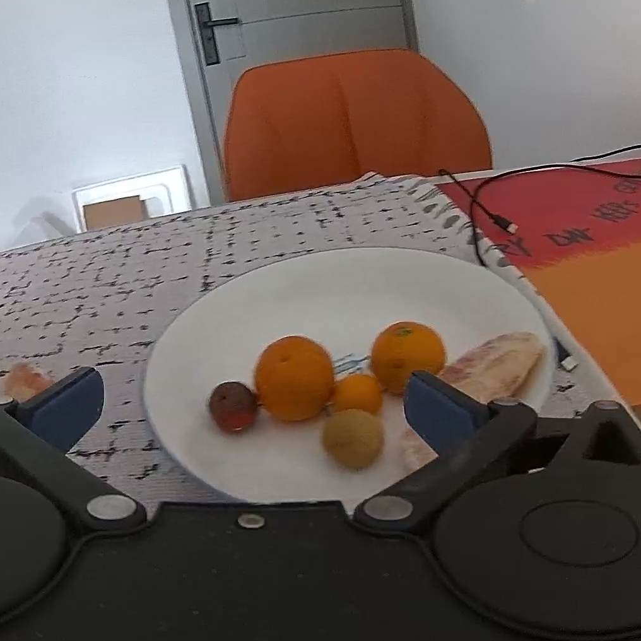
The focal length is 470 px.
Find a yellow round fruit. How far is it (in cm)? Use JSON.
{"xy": [352, 438], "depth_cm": 18.6}
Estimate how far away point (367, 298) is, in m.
0.295
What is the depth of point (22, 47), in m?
1.545
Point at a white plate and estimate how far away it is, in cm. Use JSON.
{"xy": [337, 284], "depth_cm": 30.5}
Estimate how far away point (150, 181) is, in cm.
176.5
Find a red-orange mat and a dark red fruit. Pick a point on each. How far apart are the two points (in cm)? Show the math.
Red-orange mat: at (628, 258), depth ≈ 30.2 cm
Dark red fruit: at (233, 405), depth ≈ 21.6 cm
Difference across the image ≈ 33.2 cm
Depth difference = 30.2 - 21.6 = 8.6 cm
Distance = √(difference across the image² + depth difference²) = √(33.2² + 8.6²) = 34.3 cm
